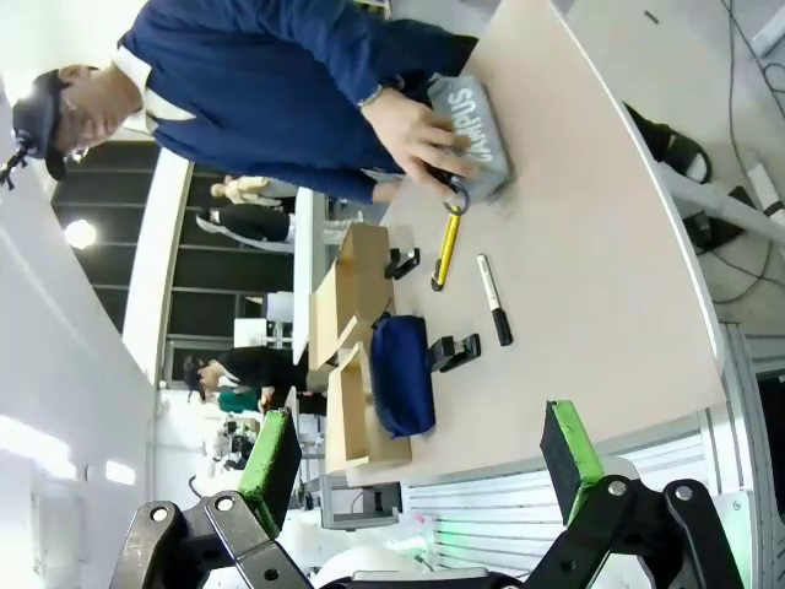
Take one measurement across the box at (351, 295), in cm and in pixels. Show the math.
Physical size ≈ 25.3 cm
Edges: (351, 226), (351, 346)
Size in pixels = 346 - 226 = 120 px
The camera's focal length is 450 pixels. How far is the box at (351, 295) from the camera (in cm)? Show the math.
Depth = focal length × physical size / size in pixels = 450 × 25.3 / 120 = 94.9 cm
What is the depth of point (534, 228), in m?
0.486
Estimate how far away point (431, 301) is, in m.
0.710
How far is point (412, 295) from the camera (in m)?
0.778
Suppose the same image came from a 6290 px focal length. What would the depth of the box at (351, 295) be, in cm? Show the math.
Depth = focal length × physical size / size in pixels = 6290 × 25.3 / 120 = 1326.1 cm
